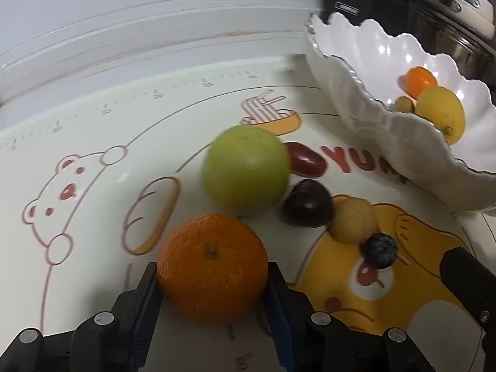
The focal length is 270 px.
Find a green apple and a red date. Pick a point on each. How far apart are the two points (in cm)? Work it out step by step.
Green apple: at (244, 173), depth ≈ 12.3 cm
Red date: at (309, 163), depth ≈ 15.9 cm
Gap in the image plane ≈ 4.7 cm
Depth gap = 15.9 - 12.3 = 3.6 cm
Straight-line distance = sqrt(gap in the image plane^2 + depth gap^2) = sqrt(4.7^2 + 3.6^2) = 5.9 cm
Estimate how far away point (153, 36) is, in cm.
29.2
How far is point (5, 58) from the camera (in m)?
0.222
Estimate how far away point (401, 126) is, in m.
0.113
